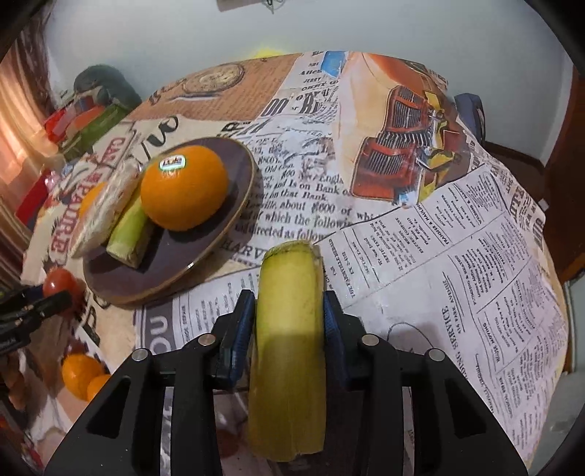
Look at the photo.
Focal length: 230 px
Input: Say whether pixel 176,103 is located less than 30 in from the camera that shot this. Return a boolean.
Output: true
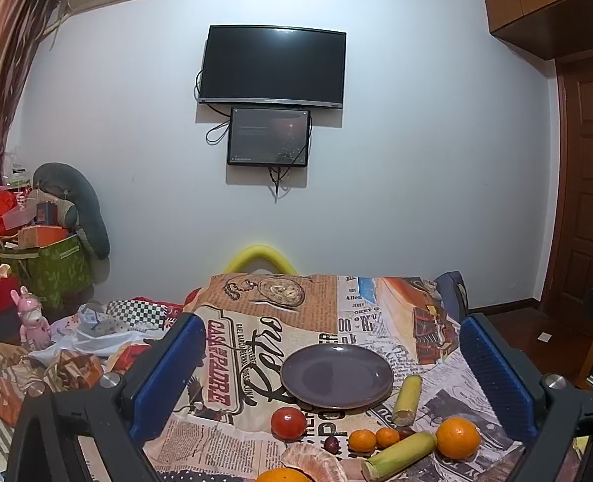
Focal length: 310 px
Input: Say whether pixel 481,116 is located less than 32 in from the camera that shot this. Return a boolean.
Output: false
